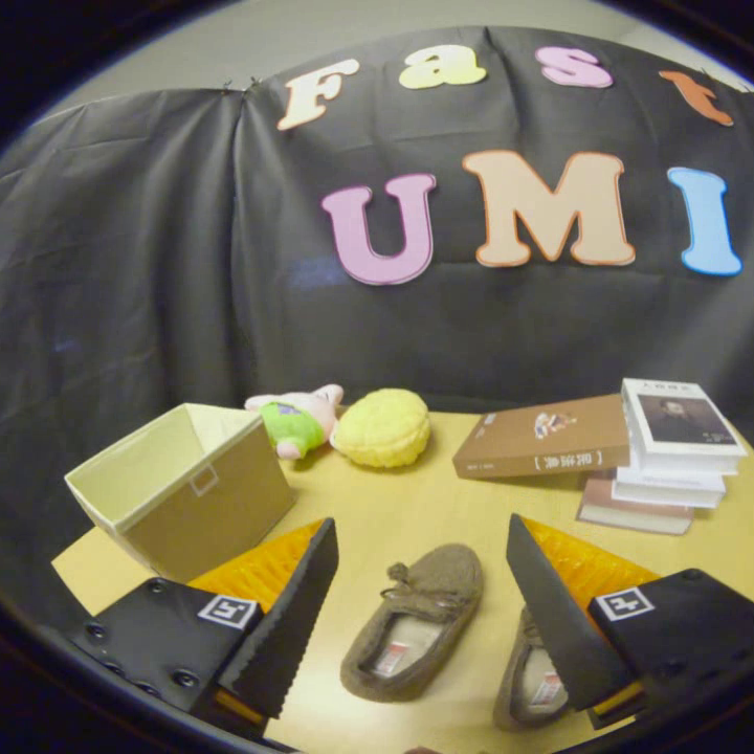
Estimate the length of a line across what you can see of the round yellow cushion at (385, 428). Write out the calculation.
Real size ≈ 15.2 cm
Edges: (335, 428), (429, 428)
Size in the image = 429 − 335 = 94 px
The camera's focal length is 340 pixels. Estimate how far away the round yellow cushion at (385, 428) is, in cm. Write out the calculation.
Distance from the camera = focal length × real size ÷ size in the image = 340 × 15.2 ÷ 94 = 55.0 cm
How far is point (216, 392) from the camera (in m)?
0.891
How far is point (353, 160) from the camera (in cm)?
68.7
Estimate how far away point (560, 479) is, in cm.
47.9
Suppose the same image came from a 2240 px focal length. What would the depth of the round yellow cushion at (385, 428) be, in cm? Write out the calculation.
Distance from the camera = focal length × real size ÷ size in the image = 2240 × 15.2 ÷ 94 = 362.2 cm
